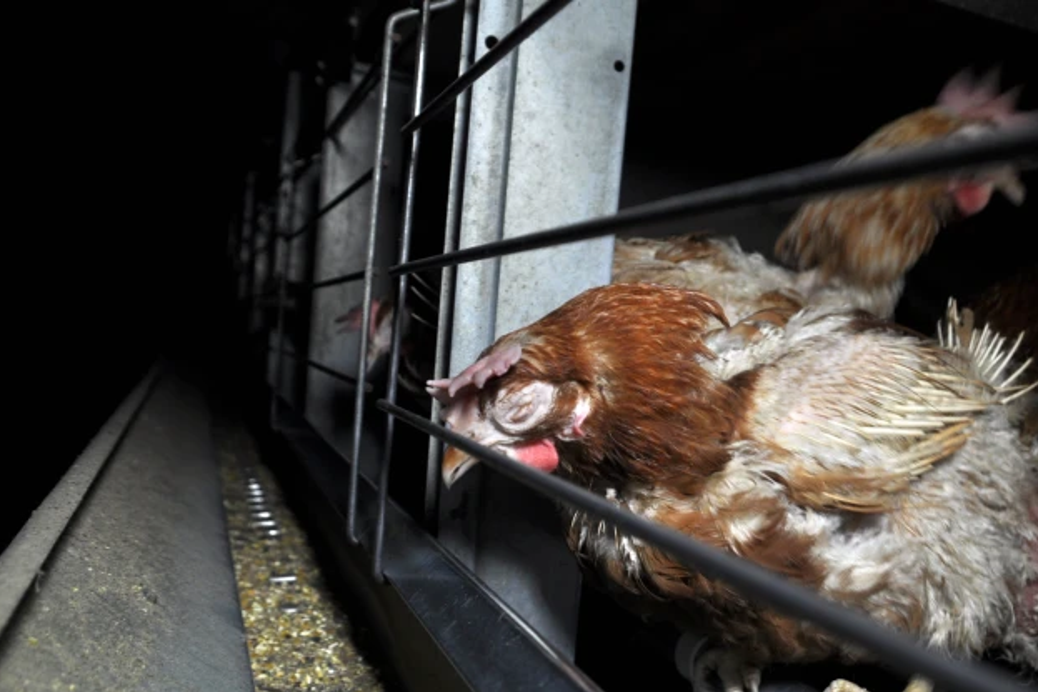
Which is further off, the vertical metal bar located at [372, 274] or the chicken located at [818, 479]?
vertical metal bar

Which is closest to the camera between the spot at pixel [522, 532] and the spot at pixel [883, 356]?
spot at pixel [883, 356]

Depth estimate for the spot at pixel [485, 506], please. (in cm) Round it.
51

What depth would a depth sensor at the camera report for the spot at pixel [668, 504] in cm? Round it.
44

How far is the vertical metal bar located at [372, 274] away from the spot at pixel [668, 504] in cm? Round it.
25

